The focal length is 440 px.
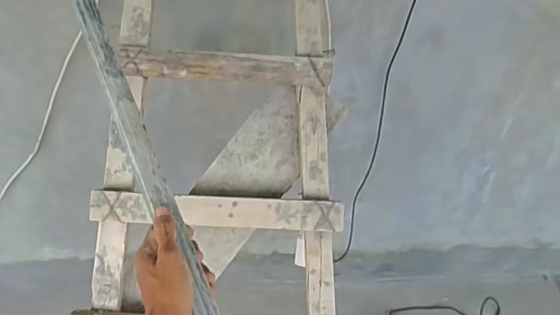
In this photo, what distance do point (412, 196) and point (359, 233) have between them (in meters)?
0.233

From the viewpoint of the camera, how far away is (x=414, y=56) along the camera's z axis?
134.5 centimetres

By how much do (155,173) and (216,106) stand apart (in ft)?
2.924

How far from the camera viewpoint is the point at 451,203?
176.5 centimetres

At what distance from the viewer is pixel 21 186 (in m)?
1.398

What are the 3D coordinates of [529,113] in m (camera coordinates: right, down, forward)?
(0.801, -0.141, 1.591)

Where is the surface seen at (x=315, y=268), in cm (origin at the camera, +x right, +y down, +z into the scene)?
(7.1, 24.7, 99.0)

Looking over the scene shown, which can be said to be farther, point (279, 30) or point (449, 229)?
point (449, 229)

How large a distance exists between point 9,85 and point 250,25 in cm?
72.8

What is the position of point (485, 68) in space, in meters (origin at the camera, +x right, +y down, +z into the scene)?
(0.599, -0.264, 1.436)

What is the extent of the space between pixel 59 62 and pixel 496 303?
1843mm

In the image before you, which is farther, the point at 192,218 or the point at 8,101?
the point at 8,101

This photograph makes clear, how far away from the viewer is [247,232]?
1.013 m

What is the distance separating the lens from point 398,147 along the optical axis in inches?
60.57

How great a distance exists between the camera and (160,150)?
130.3 centimetres

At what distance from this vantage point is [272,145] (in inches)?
40.94

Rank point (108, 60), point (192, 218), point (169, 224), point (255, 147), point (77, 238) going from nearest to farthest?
point (169, 224) → point (108, 60) → point (192, 218) → point (255, 147) → point (77, 238)

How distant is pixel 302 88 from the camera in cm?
102.1

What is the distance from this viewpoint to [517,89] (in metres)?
1.508

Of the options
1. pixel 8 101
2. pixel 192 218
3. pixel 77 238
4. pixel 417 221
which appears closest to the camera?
pixel 192 218

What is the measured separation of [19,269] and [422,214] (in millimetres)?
1594

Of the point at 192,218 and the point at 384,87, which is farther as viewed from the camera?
the point at 384,87

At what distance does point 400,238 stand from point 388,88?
0.665m
